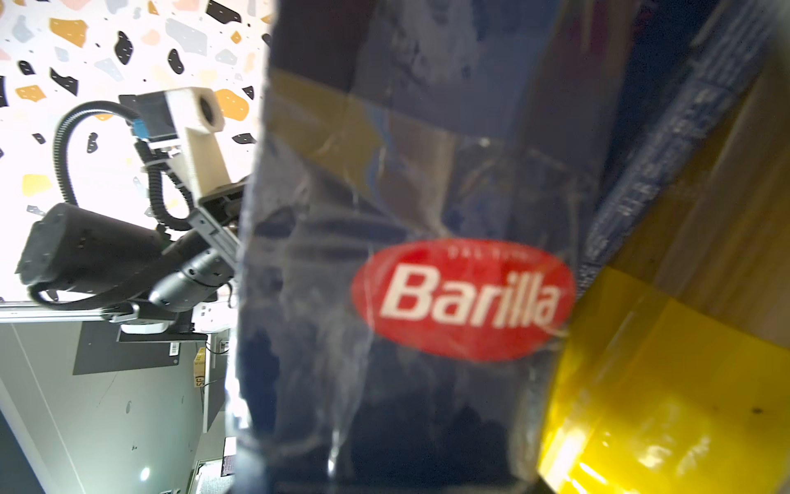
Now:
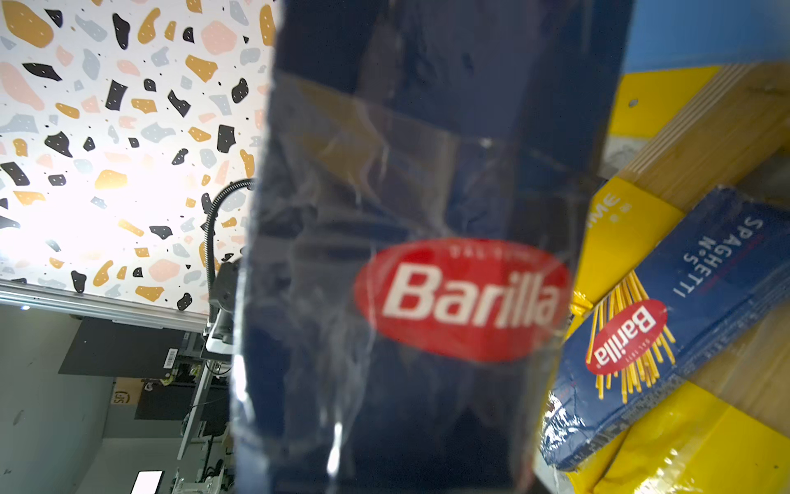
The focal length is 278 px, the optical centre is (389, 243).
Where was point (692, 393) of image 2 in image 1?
[616, 289]
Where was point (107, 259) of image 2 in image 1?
hidden
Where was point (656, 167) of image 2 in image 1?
out of view
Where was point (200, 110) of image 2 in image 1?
[91, 84]
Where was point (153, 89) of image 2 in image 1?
[31, 72]
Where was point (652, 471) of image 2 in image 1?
[560, 425]
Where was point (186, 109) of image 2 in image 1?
[75, 86]
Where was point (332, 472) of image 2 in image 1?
moved
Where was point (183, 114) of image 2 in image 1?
[74, 93]
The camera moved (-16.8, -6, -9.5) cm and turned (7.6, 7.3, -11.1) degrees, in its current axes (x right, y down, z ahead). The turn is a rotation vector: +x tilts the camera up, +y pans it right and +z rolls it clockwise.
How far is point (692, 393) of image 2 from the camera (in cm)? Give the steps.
Same point in image 1: (616, 289)
Lens distortion: small, but non-square pixels can throw off triangulation
Depth by eye ≈ 22.3 cm
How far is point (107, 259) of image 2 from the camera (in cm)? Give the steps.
Same point in image 1: hidden, so can't triangulate
Depth by eye ≈ 62.1 cm
